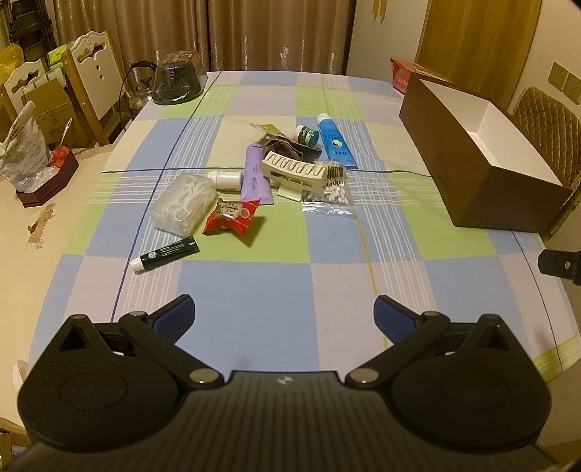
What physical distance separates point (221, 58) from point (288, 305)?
154.9cm

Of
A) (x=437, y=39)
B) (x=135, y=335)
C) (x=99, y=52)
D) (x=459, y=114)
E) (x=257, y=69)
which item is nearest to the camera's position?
(x=135, y=335)

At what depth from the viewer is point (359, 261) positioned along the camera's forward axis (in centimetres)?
30.6

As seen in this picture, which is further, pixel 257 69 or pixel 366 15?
pixel 257 69

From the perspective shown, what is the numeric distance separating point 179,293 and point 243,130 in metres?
0.320

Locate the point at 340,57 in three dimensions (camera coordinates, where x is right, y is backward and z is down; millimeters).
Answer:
(292, -1312, -1023)

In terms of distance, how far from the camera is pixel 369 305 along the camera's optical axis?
27.2 cm

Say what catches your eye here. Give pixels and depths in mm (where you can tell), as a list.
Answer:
- dark domed container (177, 83): 496 mm
- open brown box (485, 180): 278 mm
- cream clip-like holder (301, 172): 335 mm
- red snack packet (234, 219): 296 mm
- small maroon tray (51, 184)
- dark green tube (166, 254): 281 mm

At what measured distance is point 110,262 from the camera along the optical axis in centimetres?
27.9

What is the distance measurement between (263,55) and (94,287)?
1.553 m

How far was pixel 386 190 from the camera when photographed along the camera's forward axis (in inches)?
15.16

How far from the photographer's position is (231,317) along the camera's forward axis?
0.837 ft

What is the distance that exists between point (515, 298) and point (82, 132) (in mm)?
1395

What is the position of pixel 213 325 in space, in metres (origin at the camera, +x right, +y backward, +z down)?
(-0.074, -0.249, 0.087)

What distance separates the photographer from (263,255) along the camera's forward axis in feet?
0.997

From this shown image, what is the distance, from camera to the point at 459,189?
336 mm

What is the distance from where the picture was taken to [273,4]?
1.083m

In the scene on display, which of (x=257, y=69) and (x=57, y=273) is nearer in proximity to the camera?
(x=57, y=273)
